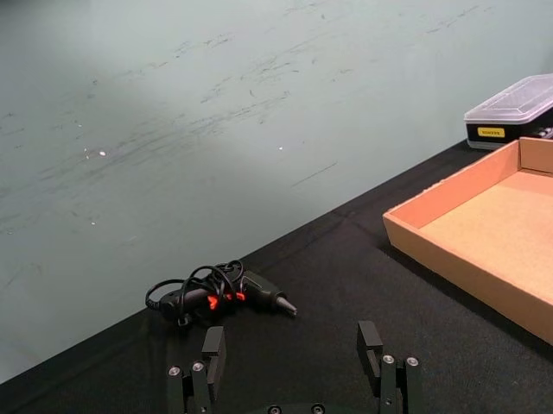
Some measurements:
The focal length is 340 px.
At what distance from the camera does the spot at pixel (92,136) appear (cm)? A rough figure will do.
About 61 cm
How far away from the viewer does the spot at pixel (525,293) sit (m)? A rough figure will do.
About 0.22 m
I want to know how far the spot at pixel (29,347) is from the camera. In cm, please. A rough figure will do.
About 69 cm
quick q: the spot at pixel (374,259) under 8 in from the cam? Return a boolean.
False
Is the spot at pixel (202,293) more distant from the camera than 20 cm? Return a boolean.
True
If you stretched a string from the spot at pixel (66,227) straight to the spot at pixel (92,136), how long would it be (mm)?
About 182 mm
